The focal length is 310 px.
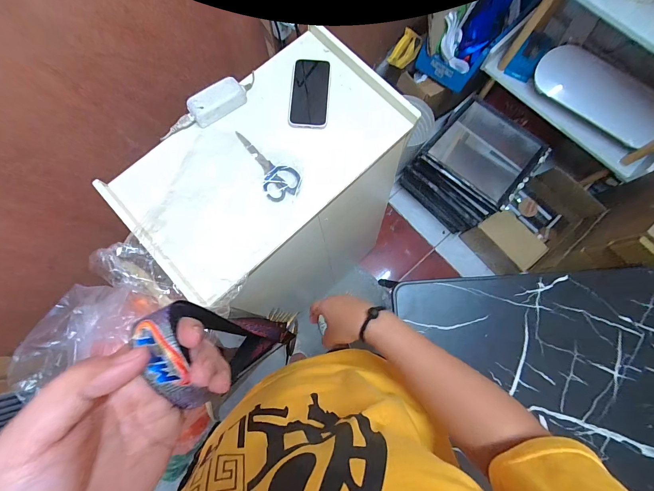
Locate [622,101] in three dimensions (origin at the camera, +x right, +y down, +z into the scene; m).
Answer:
(1.115, -0.544, 1.160)

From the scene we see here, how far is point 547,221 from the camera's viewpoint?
4.006 ft

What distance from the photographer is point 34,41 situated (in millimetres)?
482

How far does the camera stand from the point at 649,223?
84.0 centimetres

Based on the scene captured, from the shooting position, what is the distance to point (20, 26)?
46.1cm

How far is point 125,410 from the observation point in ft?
0.560

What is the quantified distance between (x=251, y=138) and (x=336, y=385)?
0.444 meters

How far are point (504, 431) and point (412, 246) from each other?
1081 millimetres

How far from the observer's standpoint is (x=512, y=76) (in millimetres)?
1106

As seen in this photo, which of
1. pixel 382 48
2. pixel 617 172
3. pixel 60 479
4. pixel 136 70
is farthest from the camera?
pixel 382 48

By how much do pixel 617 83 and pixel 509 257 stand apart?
2.539 ft

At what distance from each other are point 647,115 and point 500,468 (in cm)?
143.5

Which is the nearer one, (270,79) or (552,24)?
(270,79)

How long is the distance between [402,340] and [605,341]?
1.642 feet

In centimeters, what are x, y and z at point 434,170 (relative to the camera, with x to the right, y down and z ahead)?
(40.6, -28.5, 116.1)

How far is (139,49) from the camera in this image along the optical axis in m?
0.591

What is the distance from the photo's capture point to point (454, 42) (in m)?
1.112

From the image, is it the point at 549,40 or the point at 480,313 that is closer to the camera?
the point at 480,313

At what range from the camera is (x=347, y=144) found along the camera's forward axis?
1.880 ft

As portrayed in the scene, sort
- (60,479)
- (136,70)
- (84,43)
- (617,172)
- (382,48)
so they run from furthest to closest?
(382,48), (617,172), (136,70), (84,43), (60,479)

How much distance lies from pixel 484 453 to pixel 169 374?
32.3 cm

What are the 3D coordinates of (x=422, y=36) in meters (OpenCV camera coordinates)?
(0.356, -0.780, 1.148)

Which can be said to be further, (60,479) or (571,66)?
(571,66)
